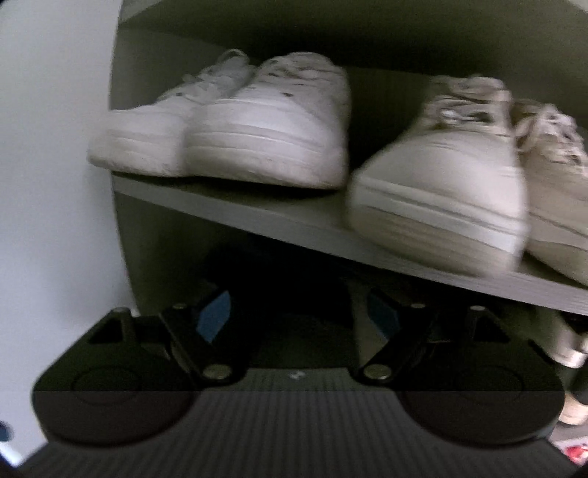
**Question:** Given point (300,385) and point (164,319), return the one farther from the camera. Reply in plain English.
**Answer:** It's point (164,319).

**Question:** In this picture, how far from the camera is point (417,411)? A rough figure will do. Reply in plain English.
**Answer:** Somewhere near 0.05 metres.

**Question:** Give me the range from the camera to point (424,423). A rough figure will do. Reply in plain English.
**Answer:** Maybe 0.04 metres.

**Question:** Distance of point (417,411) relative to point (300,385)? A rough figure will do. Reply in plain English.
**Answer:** Looks like 0.03 metres.

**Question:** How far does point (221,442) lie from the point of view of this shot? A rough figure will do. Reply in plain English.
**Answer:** Depth: 0.04 metres.

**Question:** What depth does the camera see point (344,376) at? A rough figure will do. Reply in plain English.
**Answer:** Estimated at 0.06 metres.

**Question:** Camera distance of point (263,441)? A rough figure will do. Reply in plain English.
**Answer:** Approximately 0.04 metres.

